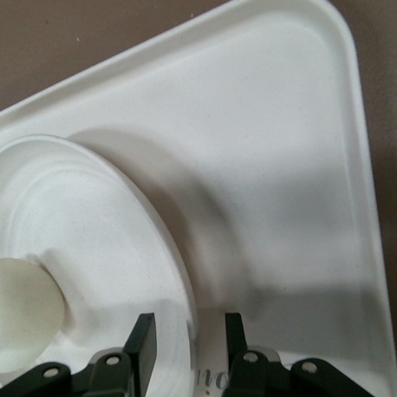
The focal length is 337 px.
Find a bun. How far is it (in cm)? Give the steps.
Location: (14, 316)
Opposite edges: (7, 259), (30, 363)
Apparent size = √((30 − 7)² + (363 − 259)²) = 107 px
True size ≈ 6.4 cm
Depth = focal length × true size / apparent size = 337 × 6.4 / 107 = 20.2 cm
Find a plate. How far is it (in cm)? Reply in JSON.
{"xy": [80, 225], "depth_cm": 19.8}
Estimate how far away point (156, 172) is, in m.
0.17
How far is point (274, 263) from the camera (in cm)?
15.1
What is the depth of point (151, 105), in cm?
17.1
